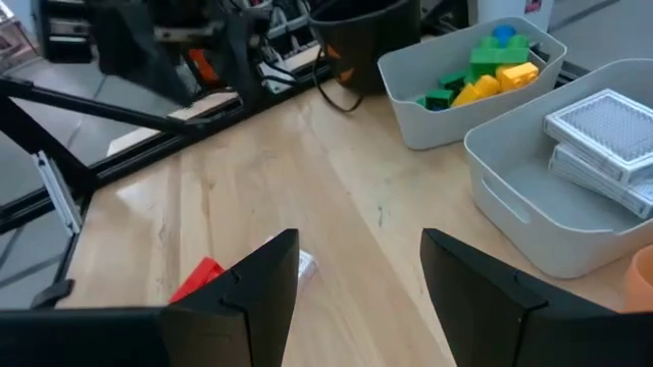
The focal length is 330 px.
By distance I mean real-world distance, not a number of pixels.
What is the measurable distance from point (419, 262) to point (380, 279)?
4.3cm

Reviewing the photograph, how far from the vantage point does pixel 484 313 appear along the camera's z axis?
0.228 ft

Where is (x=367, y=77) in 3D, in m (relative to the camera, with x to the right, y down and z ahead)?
(0.062, -0.168, 0.512)

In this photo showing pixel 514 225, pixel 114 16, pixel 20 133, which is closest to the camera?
pixel 114 16

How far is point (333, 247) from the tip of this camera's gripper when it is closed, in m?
0.26

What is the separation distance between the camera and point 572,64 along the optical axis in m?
1.78

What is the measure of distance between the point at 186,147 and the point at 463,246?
0.63m

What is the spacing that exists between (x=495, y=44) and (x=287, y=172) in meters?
0.32

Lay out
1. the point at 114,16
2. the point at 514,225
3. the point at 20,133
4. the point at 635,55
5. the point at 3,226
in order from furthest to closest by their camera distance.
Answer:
the point at 635,55
the point at 3,226
the point at 20,133
the point at 514,225
the point at 114,16

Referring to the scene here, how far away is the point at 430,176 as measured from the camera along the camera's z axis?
1.292 ft

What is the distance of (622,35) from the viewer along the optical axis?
180.3 centimetres

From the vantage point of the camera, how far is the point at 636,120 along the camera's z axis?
28.5 cm

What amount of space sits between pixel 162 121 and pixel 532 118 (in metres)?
0.57

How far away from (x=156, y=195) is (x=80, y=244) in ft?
0.45

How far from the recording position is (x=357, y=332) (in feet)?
0.96

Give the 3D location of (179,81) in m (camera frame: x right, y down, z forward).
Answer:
(-0.105, -0.074, 0.232)

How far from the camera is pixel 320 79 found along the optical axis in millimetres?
634

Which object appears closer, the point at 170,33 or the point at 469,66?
the point at 170,33

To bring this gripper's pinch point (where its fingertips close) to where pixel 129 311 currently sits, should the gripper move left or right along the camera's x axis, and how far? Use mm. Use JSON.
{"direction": "left", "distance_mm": 32}

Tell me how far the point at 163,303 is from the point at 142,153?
14.18 inches

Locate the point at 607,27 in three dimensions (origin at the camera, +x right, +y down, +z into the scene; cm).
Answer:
(162.4, -92.3, 189.5)

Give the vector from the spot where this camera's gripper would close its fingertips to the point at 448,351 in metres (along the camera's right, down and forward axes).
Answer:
(0.086, 0.114, 0.152)

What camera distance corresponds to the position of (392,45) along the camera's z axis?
0.48 m

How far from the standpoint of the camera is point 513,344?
2.37 inches

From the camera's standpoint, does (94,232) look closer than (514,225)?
No

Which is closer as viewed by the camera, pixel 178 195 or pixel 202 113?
pixel 178 195

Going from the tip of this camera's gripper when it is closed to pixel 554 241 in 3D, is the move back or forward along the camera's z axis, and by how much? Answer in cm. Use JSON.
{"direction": "forward", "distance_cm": 12.8}
